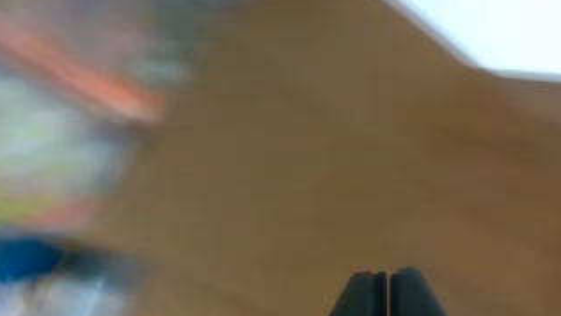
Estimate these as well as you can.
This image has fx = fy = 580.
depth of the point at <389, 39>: 40.0 in.
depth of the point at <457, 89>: 42.2 in.
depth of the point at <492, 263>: 32.3 in.
